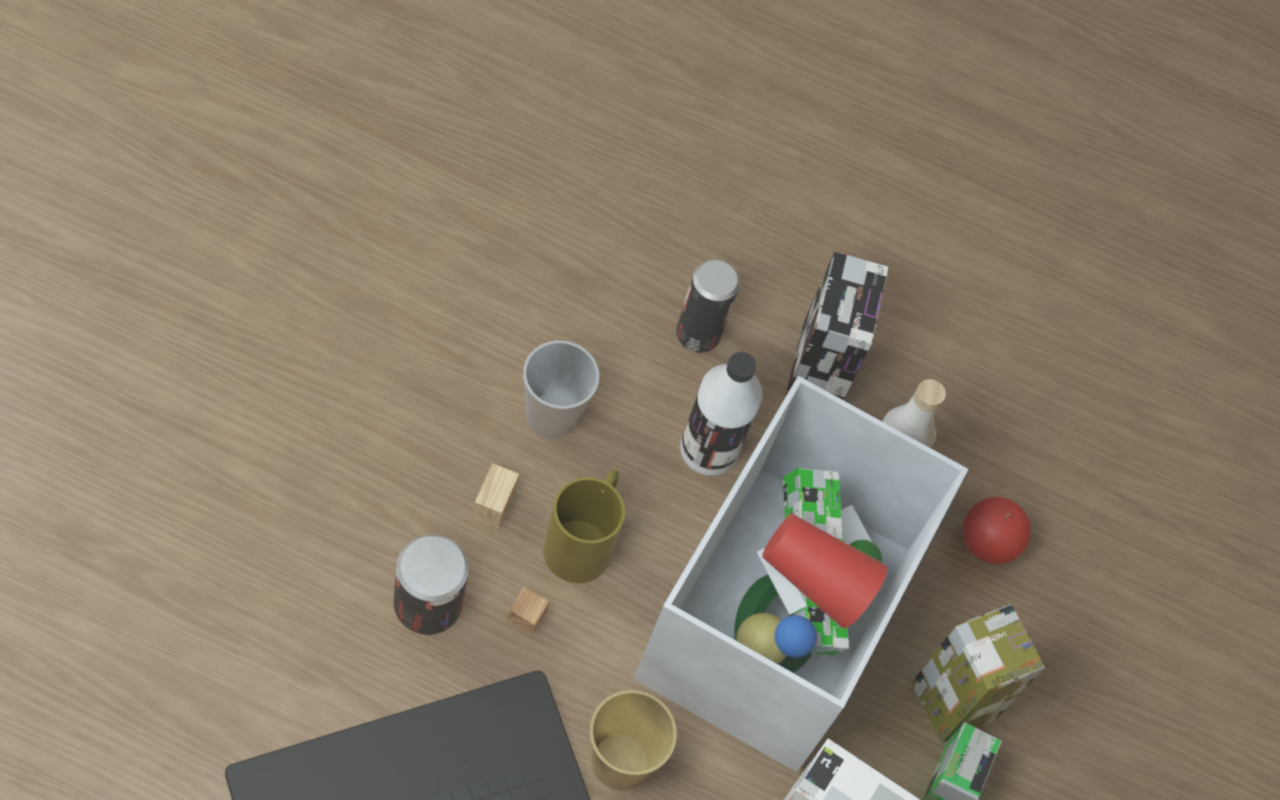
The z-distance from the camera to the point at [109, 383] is 229 centimetres.
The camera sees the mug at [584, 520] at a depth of 228 centimetres.
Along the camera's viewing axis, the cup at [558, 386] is 234 centimetres out.
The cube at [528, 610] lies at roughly 220 centimetres from the camera.
